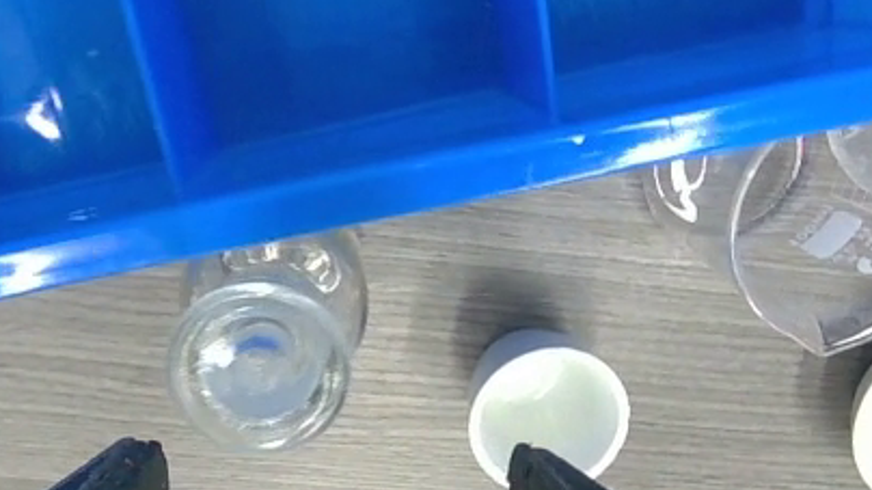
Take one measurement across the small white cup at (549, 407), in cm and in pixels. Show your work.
Real size: about 4.4 cm
Endpoints: (471, 407), (629, 407)
Size in pixels = 629 - 471 = 158 px
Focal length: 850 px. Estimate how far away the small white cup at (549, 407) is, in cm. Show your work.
Depth = focal length * real size / size in pixels = 850 * 4.4 / 158 = 23.7 cm
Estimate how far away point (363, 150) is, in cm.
18.4
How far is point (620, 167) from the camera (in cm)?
16.0
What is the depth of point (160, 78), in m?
0.183
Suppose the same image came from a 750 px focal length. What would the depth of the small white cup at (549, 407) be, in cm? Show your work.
Depth = focal length * real size / size in pixels = 750 * 4.4 / 158 = 20.9 cm
